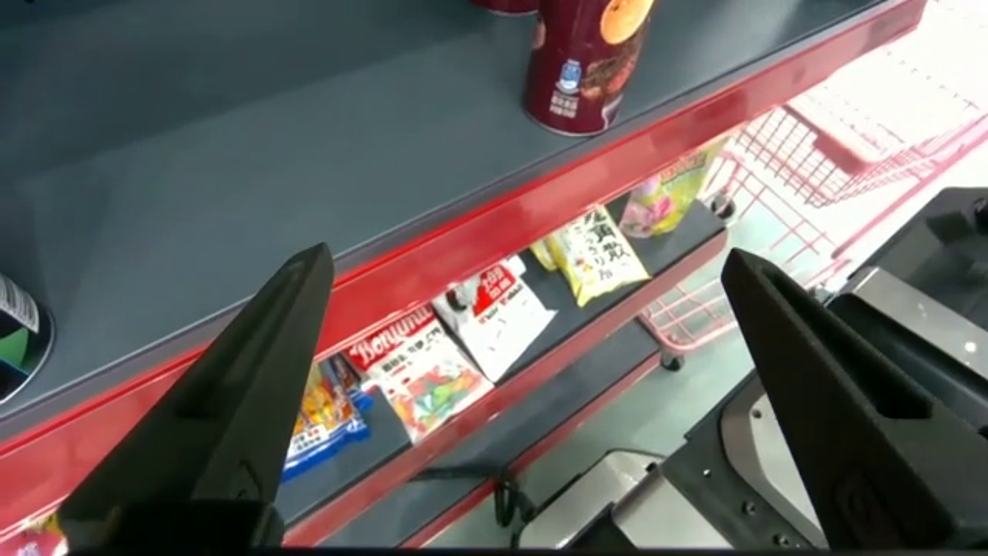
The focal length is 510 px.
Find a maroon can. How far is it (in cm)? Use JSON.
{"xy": [592, 30], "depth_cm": 27.1}
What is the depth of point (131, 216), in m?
0.260
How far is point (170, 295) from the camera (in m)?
0.236
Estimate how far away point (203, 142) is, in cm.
29.3
